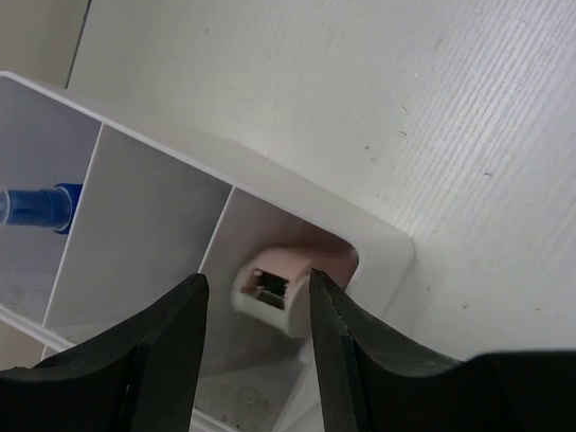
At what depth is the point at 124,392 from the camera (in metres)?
0.062

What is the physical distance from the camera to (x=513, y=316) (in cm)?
18.0

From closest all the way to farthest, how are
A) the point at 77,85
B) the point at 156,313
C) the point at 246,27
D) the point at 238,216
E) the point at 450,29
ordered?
the point at 156,313 < the point at 238,216 < the point at 450,29 < the point at 246,27 < the point at 77,85

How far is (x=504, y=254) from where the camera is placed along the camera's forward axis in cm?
18.3

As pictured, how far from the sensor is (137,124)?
0.552ft

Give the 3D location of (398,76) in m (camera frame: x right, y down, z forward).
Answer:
(0.054, -0.068, 0.209)

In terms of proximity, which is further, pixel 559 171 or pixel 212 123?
pixel 212 123

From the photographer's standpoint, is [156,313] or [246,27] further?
[246,27]

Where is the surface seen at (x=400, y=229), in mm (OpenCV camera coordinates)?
(55, 7, 207)

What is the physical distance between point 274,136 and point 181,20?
0.395ft

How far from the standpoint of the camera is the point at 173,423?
90 millimetres

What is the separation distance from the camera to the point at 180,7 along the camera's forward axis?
293 mm

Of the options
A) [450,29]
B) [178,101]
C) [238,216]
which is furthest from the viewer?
[178,101]

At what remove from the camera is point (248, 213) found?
158 millimetres

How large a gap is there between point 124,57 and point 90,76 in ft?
0.153

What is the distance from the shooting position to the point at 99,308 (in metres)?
0.188

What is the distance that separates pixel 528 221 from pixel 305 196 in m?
0.095

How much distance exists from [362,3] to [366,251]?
0.144 meters

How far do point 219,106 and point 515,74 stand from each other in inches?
6.59

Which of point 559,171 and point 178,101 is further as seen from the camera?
point 178,101

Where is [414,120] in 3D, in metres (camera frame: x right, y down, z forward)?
(0.061, -0.046, 0.205)

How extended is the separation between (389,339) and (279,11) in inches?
8.68

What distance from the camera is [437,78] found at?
0.655 ft
